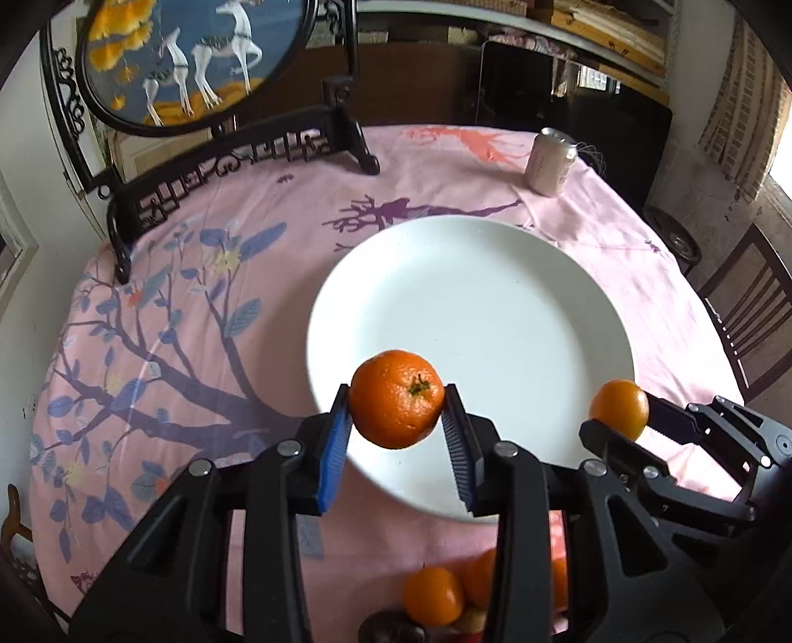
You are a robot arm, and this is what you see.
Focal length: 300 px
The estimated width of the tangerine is 0.036m.
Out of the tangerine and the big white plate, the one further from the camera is the big white plate.
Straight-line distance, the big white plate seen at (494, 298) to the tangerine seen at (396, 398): 0.182m.
